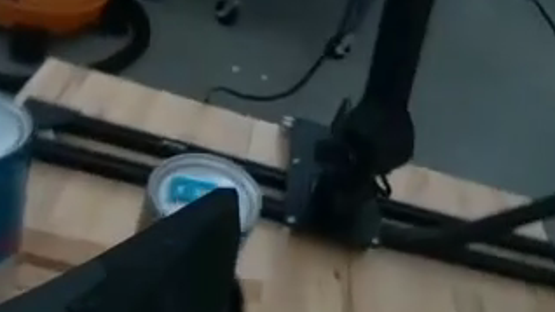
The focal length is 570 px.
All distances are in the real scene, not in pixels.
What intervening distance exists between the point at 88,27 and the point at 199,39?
492mm

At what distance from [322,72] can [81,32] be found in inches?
41.91

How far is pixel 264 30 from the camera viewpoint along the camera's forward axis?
2.851 m

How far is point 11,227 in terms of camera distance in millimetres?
285

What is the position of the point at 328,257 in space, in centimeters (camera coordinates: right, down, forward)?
(6.4, 12.1, 68.4)

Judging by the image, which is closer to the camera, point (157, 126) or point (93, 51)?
point (157, 126)

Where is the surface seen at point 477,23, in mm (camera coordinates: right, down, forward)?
(1469, -976, 3955)

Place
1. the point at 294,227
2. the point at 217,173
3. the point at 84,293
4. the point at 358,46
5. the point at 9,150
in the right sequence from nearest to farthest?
1. the point at 84,293
2. the point at 9,150
3. the point at 217,173
4. the point at 294,227
5. the point at 358,46

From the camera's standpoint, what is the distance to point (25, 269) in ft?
1.216

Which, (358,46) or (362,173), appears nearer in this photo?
(362,173)

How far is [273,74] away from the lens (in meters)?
2.571

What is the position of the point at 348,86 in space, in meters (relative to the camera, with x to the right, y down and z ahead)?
(0.346, -0.338, 2.704)

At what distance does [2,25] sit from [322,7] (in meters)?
1.712

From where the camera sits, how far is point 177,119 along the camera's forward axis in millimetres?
786

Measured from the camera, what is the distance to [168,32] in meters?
2.562

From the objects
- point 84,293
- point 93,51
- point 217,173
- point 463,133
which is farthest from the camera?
point 463,133

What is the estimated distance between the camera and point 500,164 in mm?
2617

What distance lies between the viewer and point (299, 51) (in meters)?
2.795

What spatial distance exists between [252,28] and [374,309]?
7.680 ft

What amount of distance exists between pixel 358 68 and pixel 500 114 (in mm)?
859

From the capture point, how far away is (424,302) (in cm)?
67.1

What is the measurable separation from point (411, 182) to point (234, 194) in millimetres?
758

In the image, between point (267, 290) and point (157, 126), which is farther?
point (157, 126)
